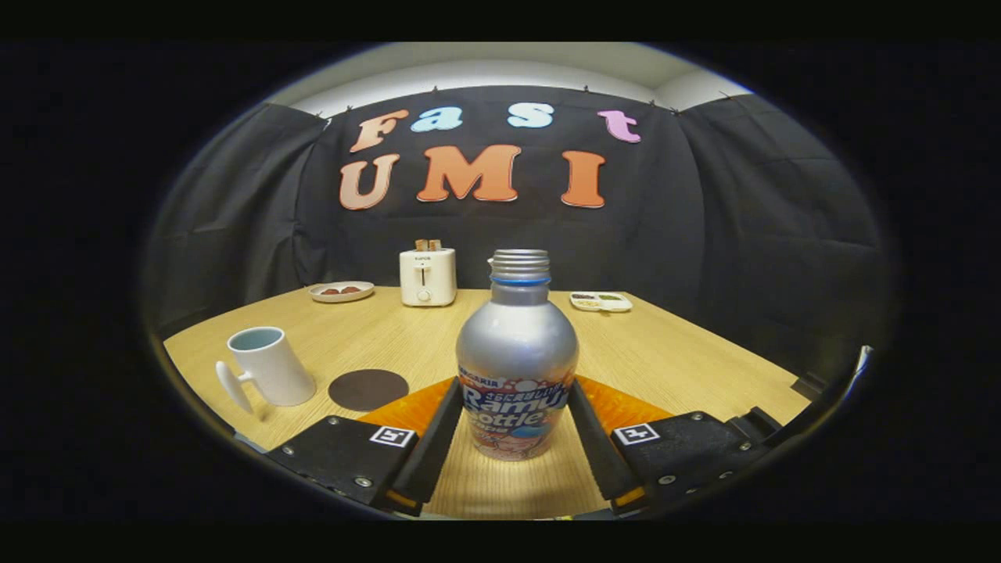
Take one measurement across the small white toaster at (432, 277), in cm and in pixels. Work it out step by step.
Physical size ≈ 15.3 cm
Edge pixels: (399, 279), (455, 276)
Apparent size = sqrt((455 - 399)^2 + (279 - 276)^2) = 56 px
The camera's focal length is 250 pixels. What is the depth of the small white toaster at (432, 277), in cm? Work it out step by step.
Distance from the camera = focal length * physical size / apparent size = 250 * 15.3 / 56 = 68.3 cm
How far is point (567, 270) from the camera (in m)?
0.855
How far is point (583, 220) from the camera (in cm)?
81.5
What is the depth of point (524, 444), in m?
0.134
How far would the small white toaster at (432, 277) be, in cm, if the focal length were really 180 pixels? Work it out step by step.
Distance from the camera = focal length * physical size / apparent size = 180 * 15.3 / 56 = 49.2 cm
